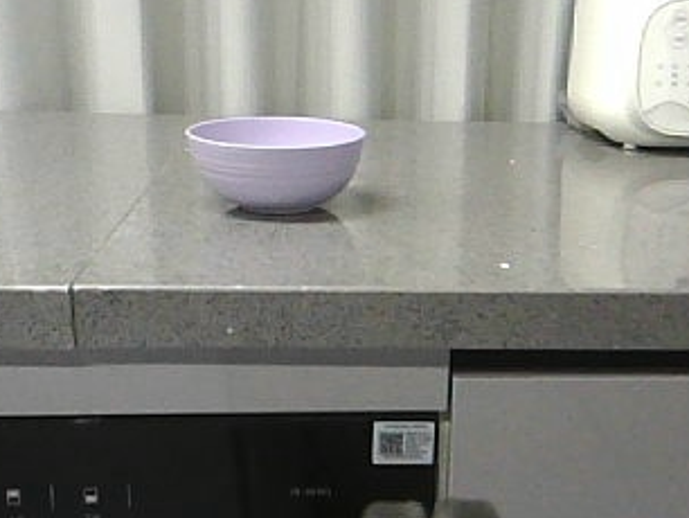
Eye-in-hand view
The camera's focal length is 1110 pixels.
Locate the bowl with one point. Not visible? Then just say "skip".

(273, 163)

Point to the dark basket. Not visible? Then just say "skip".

skip

